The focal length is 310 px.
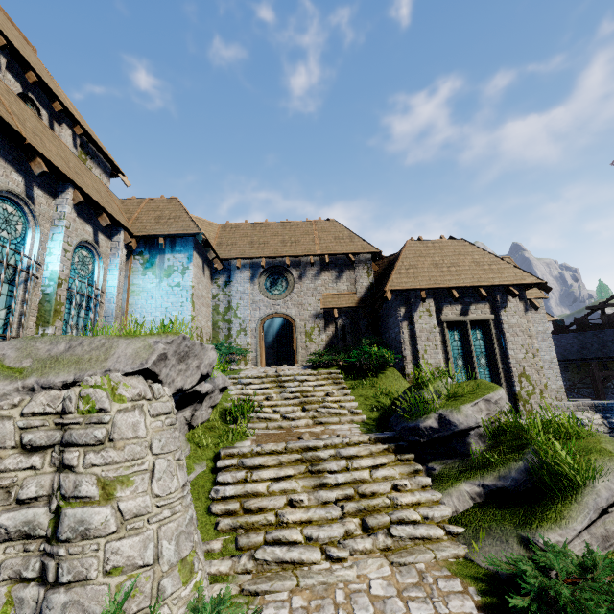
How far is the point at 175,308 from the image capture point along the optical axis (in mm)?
13383

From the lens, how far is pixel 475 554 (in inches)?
215

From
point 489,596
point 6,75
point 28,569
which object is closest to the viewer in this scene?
point 28,569

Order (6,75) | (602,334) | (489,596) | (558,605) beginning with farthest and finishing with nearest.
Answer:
(602,334), (6,75), (489,596), (558,605)

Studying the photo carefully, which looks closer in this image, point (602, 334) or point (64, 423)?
point (64, 423)

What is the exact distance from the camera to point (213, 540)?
561 cm

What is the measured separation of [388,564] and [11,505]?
18.6 feet

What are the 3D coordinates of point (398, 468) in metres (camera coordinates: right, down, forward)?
(2.19, 3.87, 7.35)

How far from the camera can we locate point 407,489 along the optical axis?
6.90 meters

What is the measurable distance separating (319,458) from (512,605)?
13.3 ft

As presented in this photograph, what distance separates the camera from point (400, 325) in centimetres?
1344

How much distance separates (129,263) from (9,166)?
561cm

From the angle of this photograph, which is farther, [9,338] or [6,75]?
[6,75]

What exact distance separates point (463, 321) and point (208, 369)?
37.2 ft

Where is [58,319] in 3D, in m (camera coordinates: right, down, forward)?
(-7.44, 0.39, 9.18)

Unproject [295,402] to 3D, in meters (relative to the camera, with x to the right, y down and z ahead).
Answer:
(-0.38, 3.27, 10.51)

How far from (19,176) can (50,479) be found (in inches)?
350

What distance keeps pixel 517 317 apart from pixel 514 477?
918cm

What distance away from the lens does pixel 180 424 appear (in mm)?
7824

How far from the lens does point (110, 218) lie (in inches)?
472

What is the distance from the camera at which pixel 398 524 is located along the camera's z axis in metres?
6.02

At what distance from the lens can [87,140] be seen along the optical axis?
16.2 metres

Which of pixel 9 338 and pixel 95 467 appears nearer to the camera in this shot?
pixel 95 467
